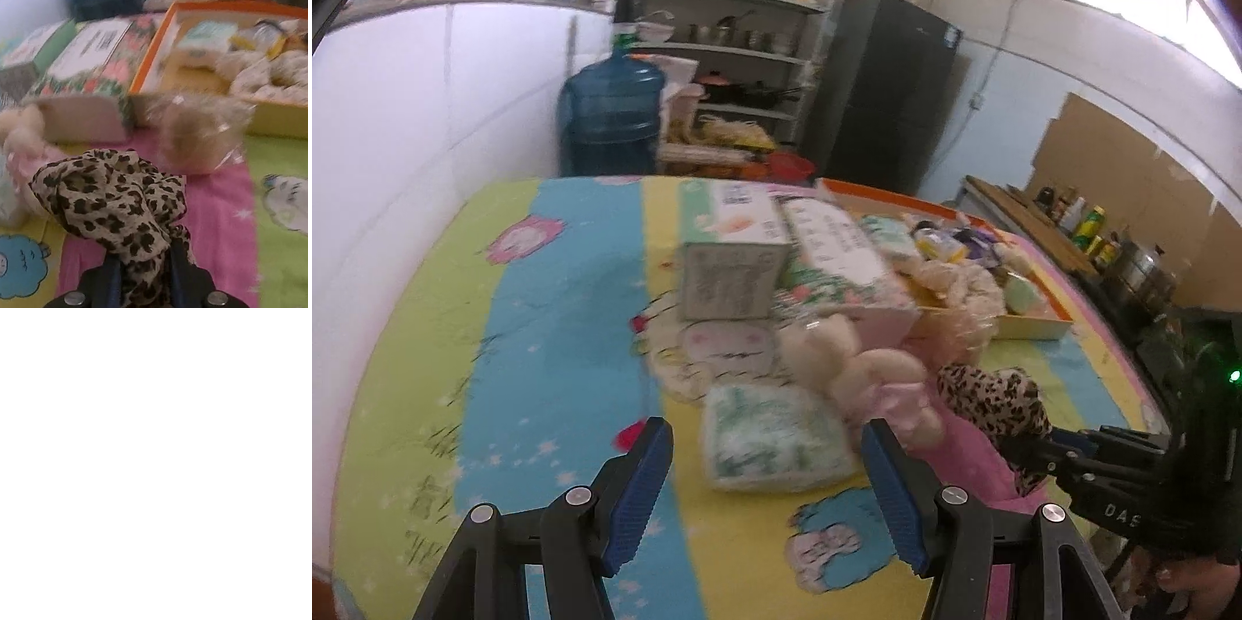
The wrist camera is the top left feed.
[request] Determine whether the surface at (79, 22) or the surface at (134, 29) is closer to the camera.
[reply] surface at (134, 29)
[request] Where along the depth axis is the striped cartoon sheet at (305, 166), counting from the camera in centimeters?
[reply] 17.8
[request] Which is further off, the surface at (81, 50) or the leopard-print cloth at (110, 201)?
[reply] surface at (81, 50)
